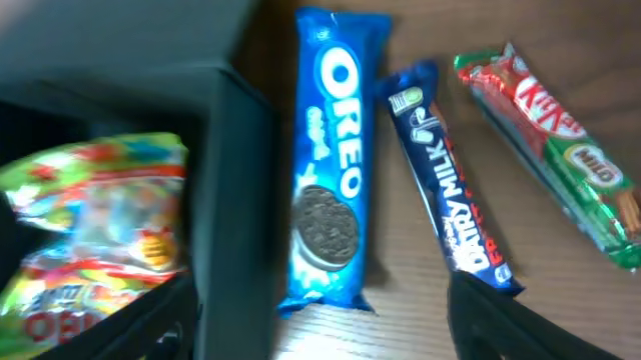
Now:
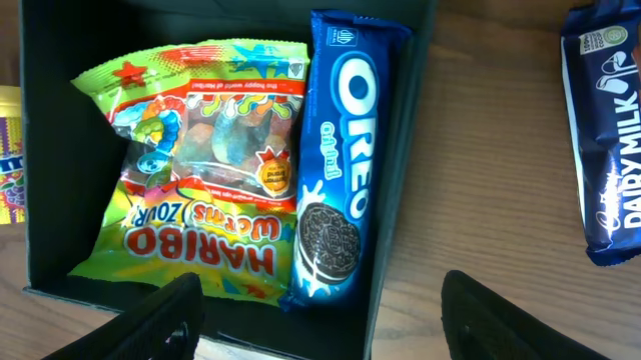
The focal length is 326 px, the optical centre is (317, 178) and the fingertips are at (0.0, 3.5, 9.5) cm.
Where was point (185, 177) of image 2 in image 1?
[85, 259]
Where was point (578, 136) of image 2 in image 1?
[419, 183]
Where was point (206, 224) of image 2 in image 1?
[102, 304]
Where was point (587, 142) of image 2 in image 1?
[424, 189]
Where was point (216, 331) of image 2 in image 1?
out of view
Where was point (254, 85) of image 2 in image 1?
[139, 172]
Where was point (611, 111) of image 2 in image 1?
[427, 158]
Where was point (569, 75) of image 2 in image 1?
[396, 130]
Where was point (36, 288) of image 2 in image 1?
out of view
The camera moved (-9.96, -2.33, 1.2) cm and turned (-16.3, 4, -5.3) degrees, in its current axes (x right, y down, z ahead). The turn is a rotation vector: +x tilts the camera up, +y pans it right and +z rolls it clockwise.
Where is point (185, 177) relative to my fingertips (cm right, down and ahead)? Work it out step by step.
Match in image 1: (85, 259)
Lens distortion: small
Without the rotation = (85, 259) rotated by (16.3, -4, 5.3) degrees = (52, 143)
Shift in x = 52 − 185 = -133 px
Pixels from centre = 52 − 317 = -265 px
Depth = (focal length × move right − pixels from centre × move ahead) / shift = (326 × (-9.96) − (-265) × 1.2) / (-133) = (-3246.96 − (-318)) / (-133) = -2928.96 / (-133) = 22.0 cm
Right of the camera = (x − centre x) × depth / focal length = (185 − 317) × 22.0 / 326 = -8.9 cm
Down from the camera = (y − centre y) × depth / focal length = (177 − 178) × 22.0 / 326 = -0.1 cm
From the fingertips = (right, down, depth) − fingertips = (-8.9, -0.1, 22.0) − (0.0, 3.5, 9.5) = (-8.9, -3.6, 12.5) cm
Would the fingertips close on that exact spot? no
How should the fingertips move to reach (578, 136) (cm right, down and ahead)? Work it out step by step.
Match in image 1: (419, 183)
Lens distortion: small
Without the rotation = (419, 183) rotated by (16.3, -4, 5.3) degrees = (401, 98)
Shift in x = 401 − 578 = -177 px
Pixels from centre = 401 − 317 = 84 px
Depth = (focal length × move right − pixels from centre × move ahead) / shift = (326 × (-9.96) − 84 × 1.2) / (-177) = (-3246.96 − 100.8) / (-177) = -3347.76 / (-177) = 18.9 cm
Right of the camera ≈ 15.3 cm
Down from the camera ≈ -2.5 cm
From the fingertips = (right, down, depth) − fingertips = (15.3, -2.5, 18.9) − (0.0, 3.5, 9.5) = (15.3, -6.0, 9.4) cm
Would the fingertips close on that exact spot? no
